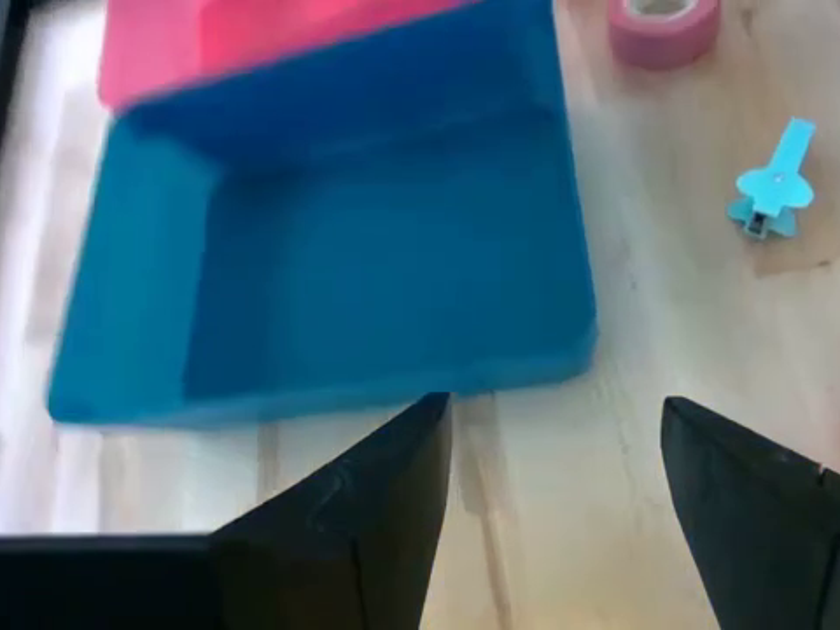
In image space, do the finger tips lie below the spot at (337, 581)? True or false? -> false
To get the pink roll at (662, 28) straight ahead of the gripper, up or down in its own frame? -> up
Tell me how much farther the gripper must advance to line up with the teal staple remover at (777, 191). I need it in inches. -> about 6.3 inches
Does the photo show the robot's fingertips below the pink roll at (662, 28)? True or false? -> true
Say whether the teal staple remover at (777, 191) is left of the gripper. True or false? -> false
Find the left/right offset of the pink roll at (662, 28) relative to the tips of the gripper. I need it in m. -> right: 0.072 meters
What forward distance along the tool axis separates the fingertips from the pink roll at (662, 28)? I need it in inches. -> about 9.3 inches
